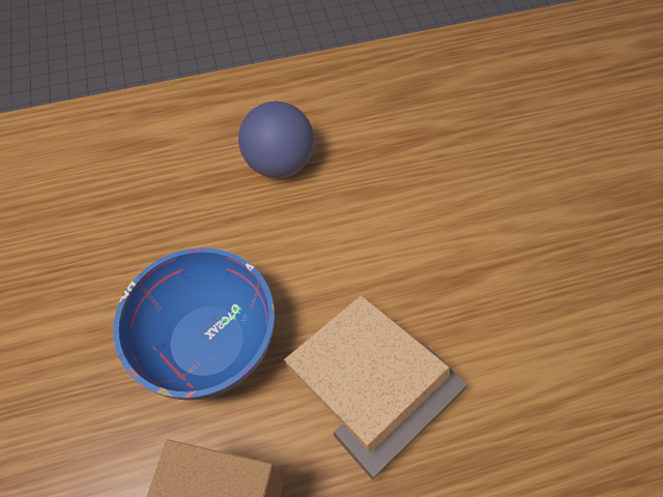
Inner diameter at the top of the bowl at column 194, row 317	10.6 cm
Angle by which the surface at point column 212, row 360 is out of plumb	90°
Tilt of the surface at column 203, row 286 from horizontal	52°
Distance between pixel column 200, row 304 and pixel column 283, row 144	14.8 cm
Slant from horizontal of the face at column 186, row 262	79°
